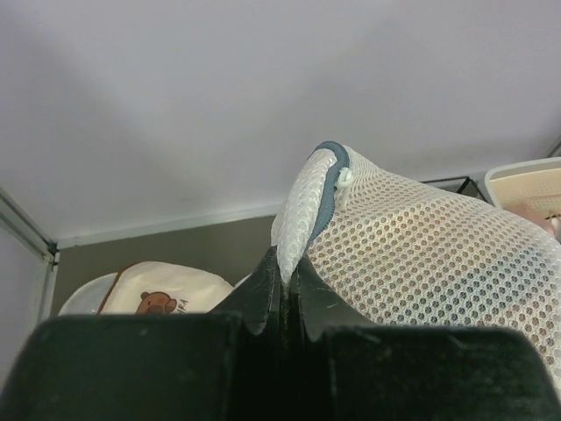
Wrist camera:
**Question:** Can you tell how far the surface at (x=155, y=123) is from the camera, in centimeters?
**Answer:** 54.1 centimeters

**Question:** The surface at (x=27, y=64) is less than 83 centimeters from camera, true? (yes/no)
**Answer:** yes

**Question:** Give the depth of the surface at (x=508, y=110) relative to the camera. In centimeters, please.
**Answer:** 70.7 centimeters

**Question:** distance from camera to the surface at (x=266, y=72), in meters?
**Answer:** 0.516 meters

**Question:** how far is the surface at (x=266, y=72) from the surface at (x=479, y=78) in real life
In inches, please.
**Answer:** 15.6 inches

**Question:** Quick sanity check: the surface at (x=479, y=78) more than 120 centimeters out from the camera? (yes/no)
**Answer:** no

